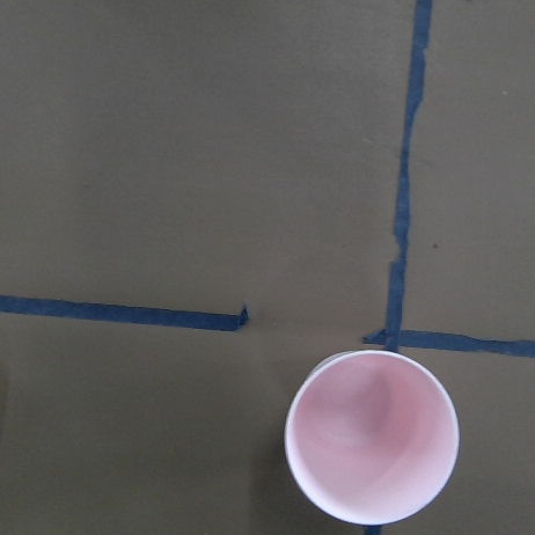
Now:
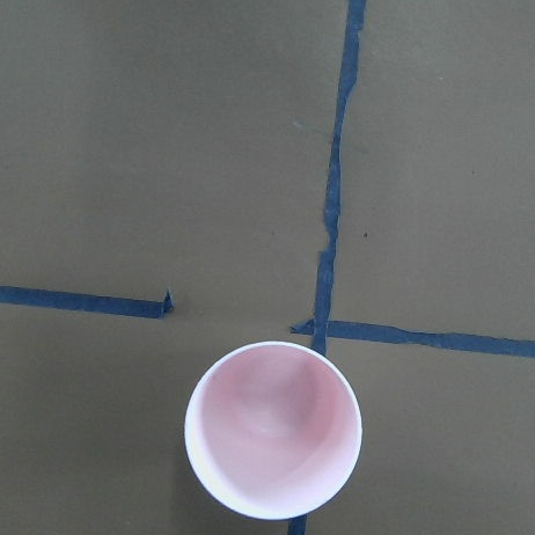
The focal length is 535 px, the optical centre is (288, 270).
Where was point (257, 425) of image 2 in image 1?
[334, 434]
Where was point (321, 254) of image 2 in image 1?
[392, 265]
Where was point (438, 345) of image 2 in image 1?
[508, 353]
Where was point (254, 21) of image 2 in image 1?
[322, 41]
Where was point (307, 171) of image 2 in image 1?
[376, 185]
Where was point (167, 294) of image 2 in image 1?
[243, 307]
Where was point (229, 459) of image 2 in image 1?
[318, 467]
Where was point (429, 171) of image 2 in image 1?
[495, 183]
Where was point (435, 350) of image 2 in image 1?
[506, 357]
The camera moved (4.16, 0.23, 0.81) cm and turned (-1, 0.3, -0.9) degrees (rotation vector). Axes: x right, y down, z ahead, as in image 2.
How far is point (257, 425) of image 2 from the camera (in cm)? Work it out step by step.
In image 1: (334, 434)
Lens distortion: small
Without the rotation = (334, 434) rotated by (1, -0.3, 0.9) degrees = (328, 424)
Disparity in x = 328 - 257 = 71 px
Pixels from centre = 328 - 288 = 40 px
Depth = (focal length · move right - pixels from centre · move ahead) / disparity = (535 · 4.16 - 40 · 0.81) / 71 = (2225.6 - 32.4) / 71 = 2193.2 / 71 = 30.9 cm
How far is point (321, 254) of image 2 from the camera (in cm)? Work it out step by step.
In image 1: (392, 265)
Lens distortion: small
Without the rotation = (392, 265) rotated by (1, -0.3, 0.9) degrees = (389, 257)
Disparity in x = 389 - 321 = 68 px
Pixels from centre = 389 - 288 = 101 px
Depth = (focal length · move right - pixels from centre · move ahead) / disparity = (535 · 4.16 - 101 · 0.81) / 68 = (2225.6 - 81.81) / 68 = 2143.79 / 68 = 31.5 cm
